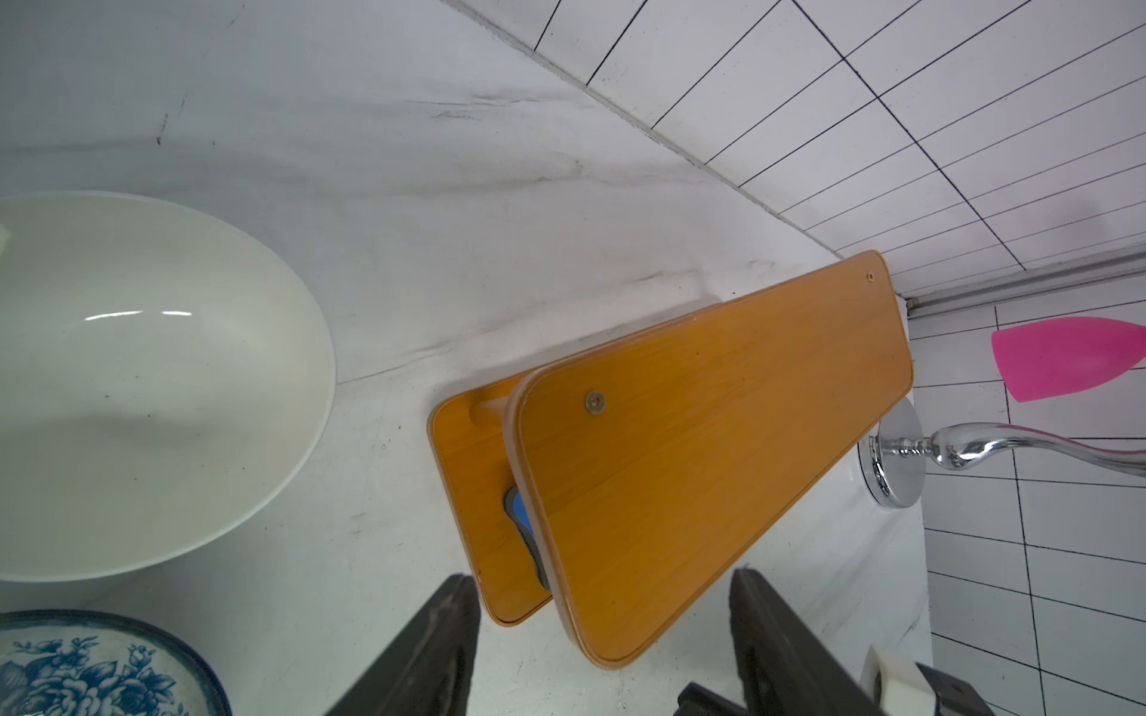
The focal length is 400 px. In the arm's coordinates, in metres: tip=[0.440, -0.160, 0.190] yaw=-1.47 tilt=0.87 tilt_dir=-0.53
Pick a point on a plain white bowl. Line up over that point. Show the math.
Plain white bowl: at (169, 351)
Where the gripper would land: (534, 558)
Offset right in the picture ~ -0.115 m
Offset up in the picture ~ 0.071 m
Picture right, in the arm's axes = (cos(yaw), sin(yaw)) = (cos(-1.47), sin(-1.47)) = (0.101, -0.995)
Picture up, in the arm's axes = (-sin(yaw), cos(yaw)) = (0.995, 0.101)
Move = offset right * picture right + offset up * picture up = -0.115 * (0.101, -0.995) + 0.071 * (0.995, 0.101) = (0.059, 0.122) m
Target = tip + move = (0.440, -0.160) + (0.059, 0.122) = (0.499, -0.038) m
Distance to move = sqrt(0.059**2 + 0.122**2) = 0.136 m
Lined up before moving (within 0.02 m)? 0.136 >= 0.02, so no
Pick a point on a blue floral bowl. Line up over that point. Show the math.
Blue floral bowl: at (169, 682)
Where the gripper would land: (534, 558)
Offset right in the picture ~ -0.096 m
Offset up in the picture ~ -0.055 m
Picture right, in the arm's axes = (cos(yaw), sin(yaw)) = (cos(-1.47), sin(-1.47)) = (0.101, -0.995)
Picture up, in the arm's axes = (-sin(yaw), cos(yaw)) = (0.995, 0.101)
Move = offset right * picture right + offset up * picture up = -0.096 * (0.101, -0.995) + (-0.055) * (0.995, 0.101) = (-0.064, 0.090) m
Target = tip + move = (0.440, -0.160) + (-0.064, 0.090) = (0.376, -0.070) m
Distance to move = sqrt((-0.064)**2 + 0.090**2) = 0.110 m
Lined up before moving (within 0.02 m)? 0.110 >= 0.02, so no
